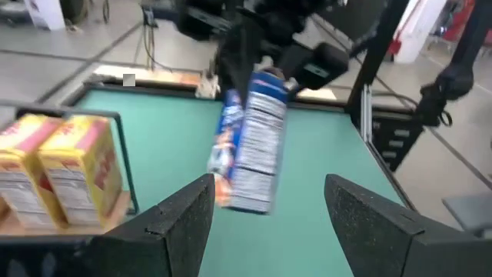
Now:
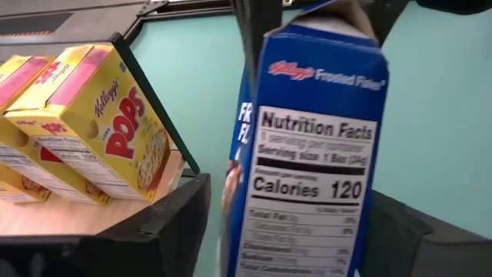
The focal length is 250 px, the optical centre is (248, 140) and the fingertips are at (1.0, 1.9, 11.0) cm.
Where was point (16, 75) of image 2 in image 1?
[39, 127]
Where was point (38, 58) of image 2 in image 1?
[51, 118]
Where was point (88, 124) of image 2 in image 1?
[91, 163]
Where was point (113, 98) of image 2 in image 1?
[102, 149]
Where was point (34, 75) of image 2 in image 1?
[53, 129]
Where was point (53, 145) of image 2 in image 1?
[57, 175]
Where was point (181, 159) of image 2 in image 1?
[129, 198]
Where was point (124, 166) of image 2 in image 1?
[98, 195]
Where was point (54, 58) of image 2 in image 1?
[64, 121]
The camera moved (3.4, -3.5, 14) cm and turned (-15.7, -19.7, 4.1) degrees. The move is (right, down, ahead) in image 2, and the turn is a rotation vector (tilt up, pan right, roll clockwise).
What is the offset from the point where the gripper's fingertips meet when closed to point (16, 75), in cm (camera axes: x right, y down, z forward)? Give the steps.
In image 1: (39, 127)
Lens distortion: small
Corrected for the turn = (39, 127) rotated by (15.7, 19.7, -4.1) degrees = (149, 75)
Shift in x = 149 - 16 = 133 px
Pixels from centre = 149 - 248 = -99 px
Depth = (focal length * move right - pixels from centre * move ahead) / shift = (250 * 3.4 - (-99) * 14) / 133 = (850 - (-1386)) / 133 = 2236 / 133 = 16.8 cm
Right of the camera ≈ -15.8 cm
Down from the camera ≈ -4.5 cm
Offset = (right, down, depth) - fingertips = (-15.8, -4.5, 16.8) - (1.0, 1.9, 11.0) = (-16.8, -6.4, 5.8) cm
Would the fingertips close on that exact spot? no
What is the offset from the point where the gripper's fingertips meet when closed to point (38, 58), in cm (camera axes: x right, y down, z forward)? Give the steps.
In image 1: (51, 118)
Lens distortion: small
Corrected for the turn = (51, 118) rotated by (15.7, 19.7, -4.1) degrees = (155, 65)
Shift in x = 155 - 38 = 117 px
Pixels from centre = 155 - 248 = -93 px
Depth = (focal length * move right - pixels from centre * move ahead) / shift = (250 * 3.4 - (-93) * 14) / 117 = (850 - (-1302)) / 117 = 2152 / 117 = 18.4 cm
Right of the camera ≈ -15.7 cm
Down from the camera ≈ -6.2 cm
Offset = (right, down, depth) - fingertips = (-15.7, -6.2, 18.4) - (1.0, 1.9, 11.0) = (-16.7, -8.1, 7.4) cm
Would the fingertips close on that exact spot? no
